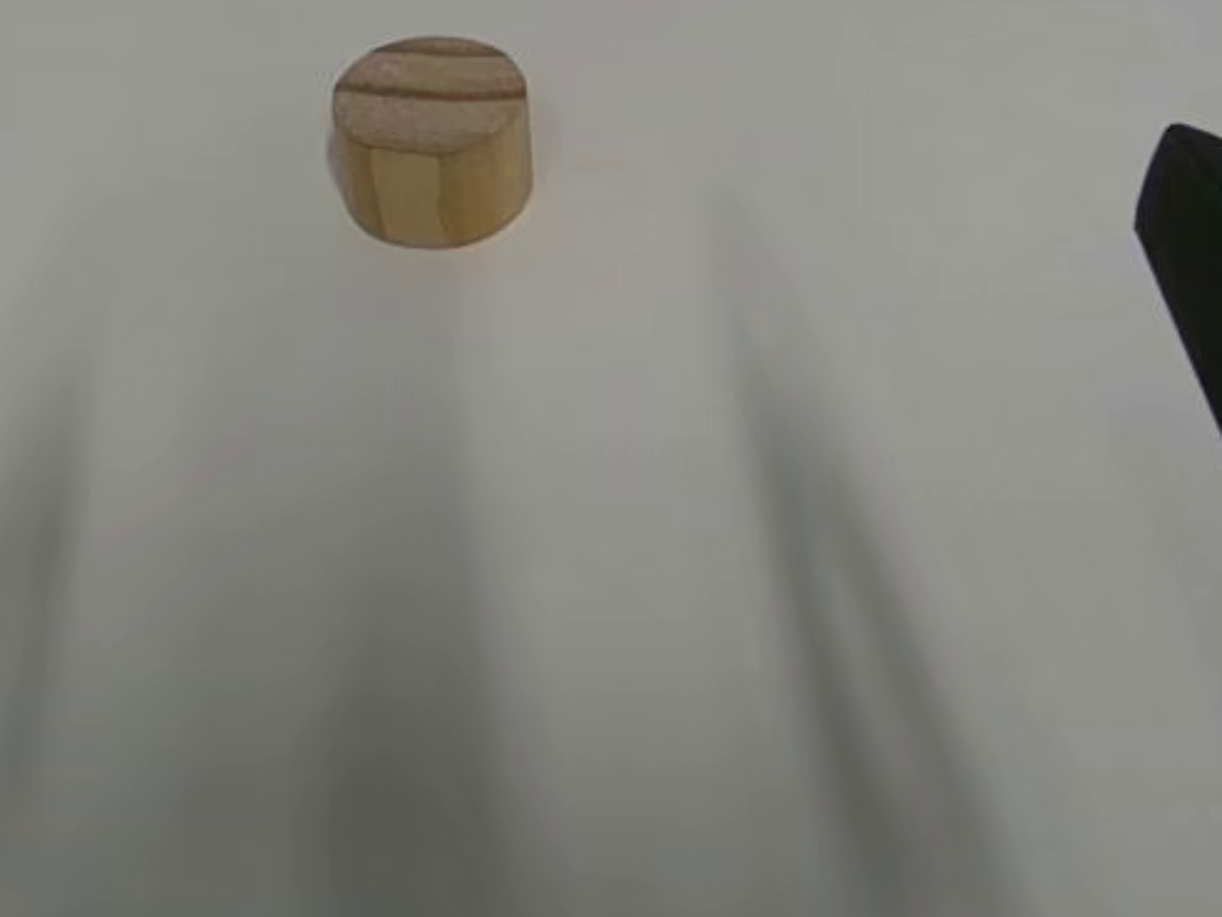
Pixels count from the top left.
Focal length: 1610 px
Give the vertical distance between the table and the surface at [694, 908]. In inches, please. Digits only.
0.0
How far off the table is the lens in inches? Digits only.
7.1
